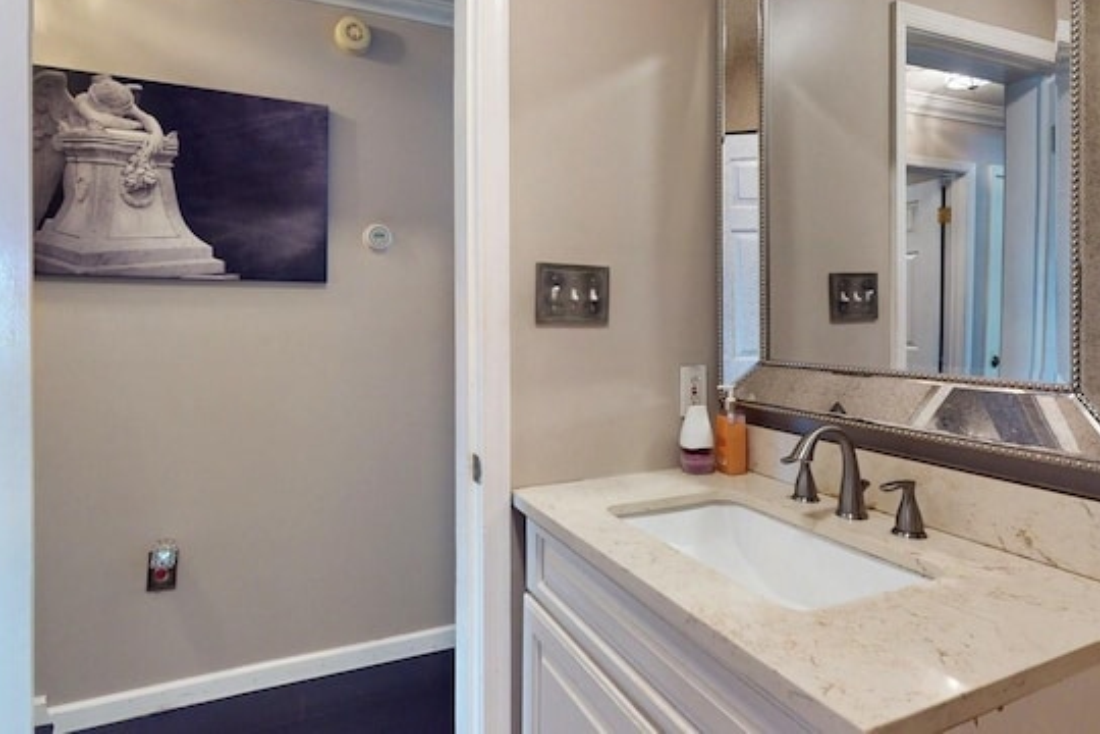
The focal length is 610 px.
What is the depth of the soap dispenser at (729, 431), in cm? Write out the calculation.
Endpoints: (729, 386), (733, 475)
Physical size ≈ 20.3 cm
Apparent size = sqrt((733 - 729)^2 + (475 - 386)^2) = 89 px
Distance from the camera = focal length * physical size / apparent size = 610 * 20.3 / 89 = 139.1 cm
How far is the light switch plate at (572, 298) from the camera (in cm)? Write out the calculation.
Endpoints: (534, 294), (609, 294)
Physical size ≈ 16.3 cm
Apparent size = 609 - 534 = 75 px
Distance from the camera = focal length * physical size / apparent size = 610 * 16.3 / 75 = 132.6 cm
